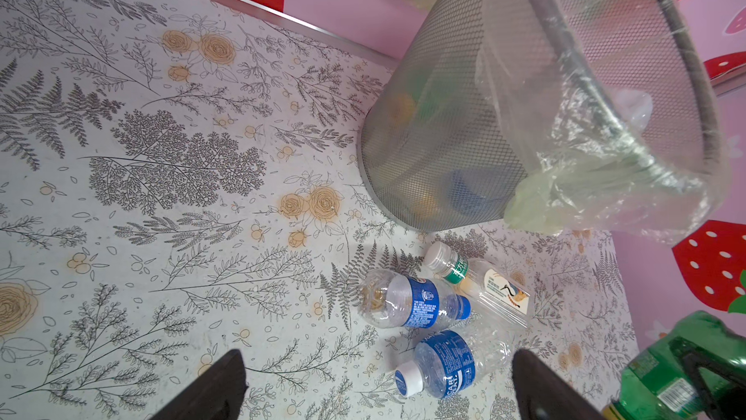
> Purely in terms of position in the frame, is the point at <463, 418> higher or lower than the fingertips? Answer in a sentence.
In the frame, the point at <463, 418> appears lower than the fingertips.
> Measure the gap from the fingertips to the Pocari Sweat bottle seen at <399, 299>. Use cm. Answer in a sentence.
Measured from the fingertips, the Pocari Sweat bottle seen at <399, 299> is 22.1 cm away.
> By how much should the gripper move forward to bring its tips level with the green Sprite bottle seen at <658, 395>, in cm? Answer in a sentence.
Along the tool axis, the green Sprite bottle seen at <658, 395> sits beyond the tool tip by 11.5 cm.
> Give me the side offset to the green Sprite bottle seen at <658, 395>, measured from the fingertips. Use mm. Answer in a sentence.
In the left-right direction, the green Sprite bottle seen at <658, 395> is displaced from the claw by 302 mm to the right.
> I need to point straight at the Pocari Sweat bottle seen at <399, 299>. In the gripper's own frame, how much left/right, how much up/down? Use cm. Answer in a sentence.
Aligning the claw with the Pocari Sweat bottle seen at <399, 299> in the gripper's frame takes 2.3 cm to the right and 13.7 cm down.
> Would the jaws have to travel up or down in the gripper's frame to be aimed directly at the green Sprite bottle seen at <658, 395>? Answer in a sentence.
To aim directly at the green Sprite bottle seen at <658, 395>, the end effector must shift, in its own frame, down.
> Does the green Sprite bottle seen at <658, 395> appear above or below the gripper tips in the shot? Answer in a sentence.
The green Sprite bottle seen at <658, 395> appears below the gripper tips in the shot.
